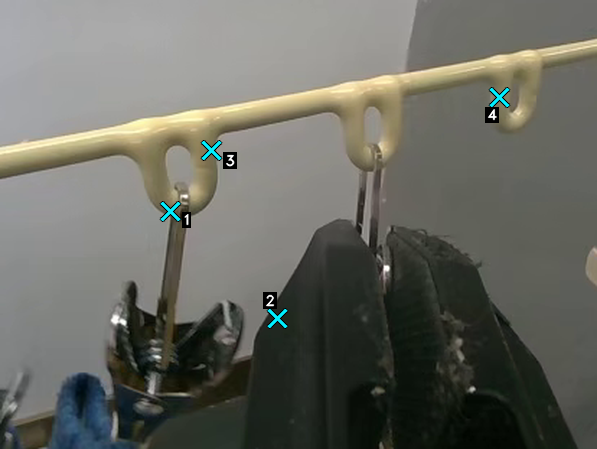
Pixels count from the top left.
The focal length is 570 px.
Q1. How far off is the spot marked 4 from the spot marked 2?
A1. 9.3 cm

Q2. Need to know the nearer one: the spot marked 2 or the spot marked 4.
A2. The spot marked 2

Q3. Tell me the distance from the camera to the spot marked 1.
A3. 11.7 cm

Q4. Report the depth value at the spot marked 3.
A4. 11.4 cm

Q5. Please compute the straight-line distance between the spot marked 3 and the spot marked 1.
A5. 1.5 cm

